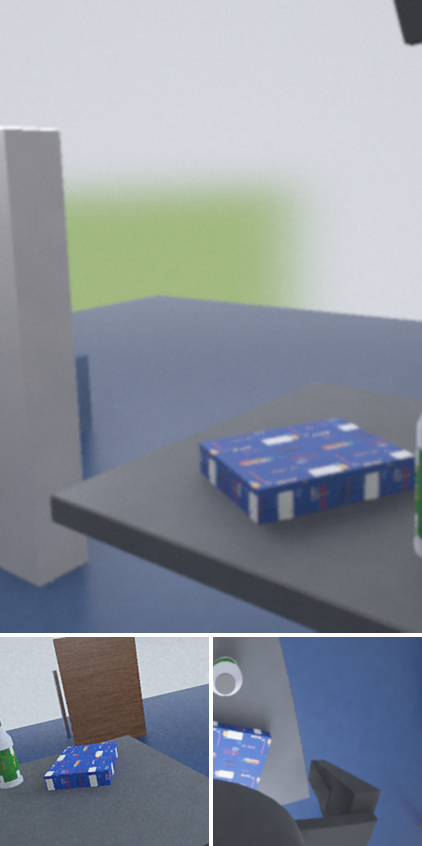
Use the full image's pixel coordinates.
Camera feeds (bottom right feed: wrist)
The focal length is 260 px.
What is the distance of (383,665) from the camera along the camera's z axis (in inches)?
55.52

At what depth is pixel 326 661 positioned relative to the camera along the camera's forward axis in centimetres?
128.7

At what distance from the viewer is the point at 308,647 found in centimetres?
122.7

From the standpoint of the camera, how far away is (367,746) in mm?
1587

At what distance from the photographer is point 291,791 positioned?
620 millimetres

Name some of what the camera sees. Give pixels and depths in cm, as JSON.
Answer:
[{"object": "box", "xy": [224, 752], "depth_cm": 48.7}, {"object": "bottle", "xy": [224, 679], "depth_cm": 32.5}]

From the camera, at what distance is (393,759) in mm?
1707

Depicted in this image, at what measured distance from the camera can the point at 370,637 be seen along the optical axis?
1.317m

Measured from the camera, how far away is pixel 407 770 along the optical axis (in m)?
1.805
